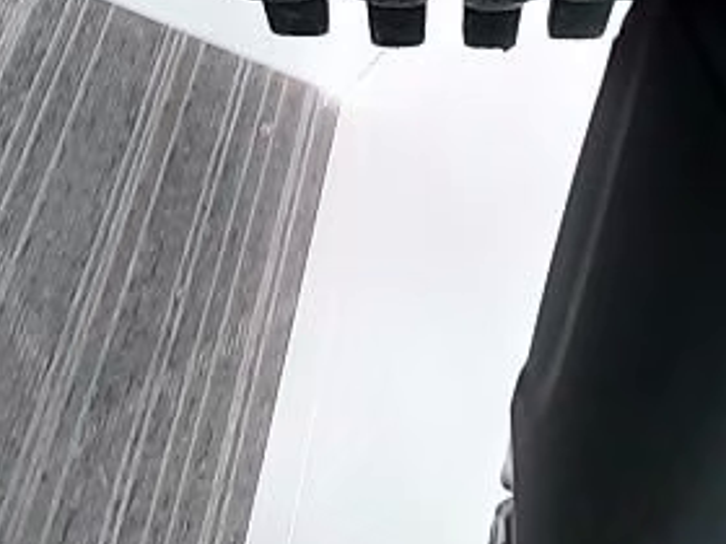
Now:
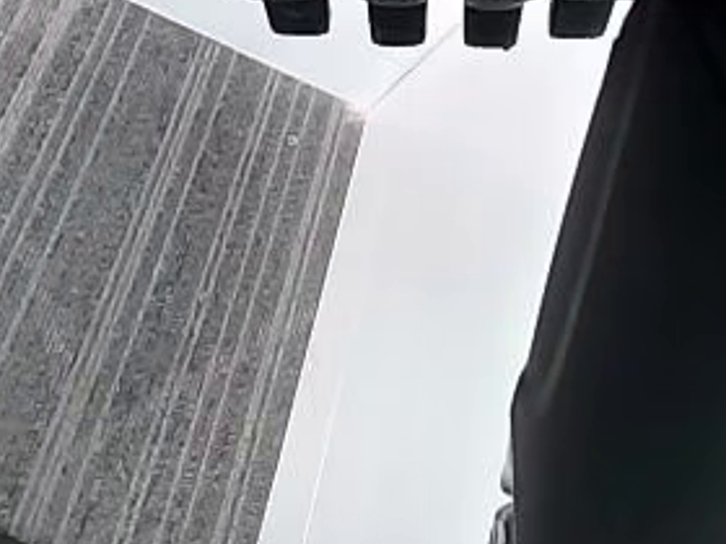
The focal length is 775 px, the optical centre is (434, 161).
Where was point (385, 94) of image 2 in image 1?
[359, 78]
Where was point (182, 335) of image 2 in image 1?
[160, 333]
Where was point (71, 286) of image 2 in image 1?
[42, 289]
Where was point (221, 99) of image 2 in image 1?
[191, 90]
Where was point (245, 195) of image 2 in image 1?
[219, 187]
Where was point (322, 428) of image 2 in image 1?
[307, 422]
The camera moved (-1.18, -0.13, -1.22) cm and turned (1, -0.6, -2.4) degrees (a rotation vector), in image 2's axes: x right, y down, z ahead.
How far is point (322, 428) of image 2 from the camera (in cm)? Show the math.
In image 1: (307, 422)
Lens distortion: small
With the camera's turn undone = (307, 422) rotated by (-1, 0.6, 2.4) degrees = (303, 431)
Parallax in x = 303 - 322 = -19 px
Pixels from centre = 303 - 434 = -131 px
Depth = (focal length * move right - pixels from centre * move ahead) / parallax = (775 * (-1.18) - (-131) * (-1.22)) / (-19) = (-914.5 - 159.82) / (-19) = -1074.32 / (-19) = 56.5 cm
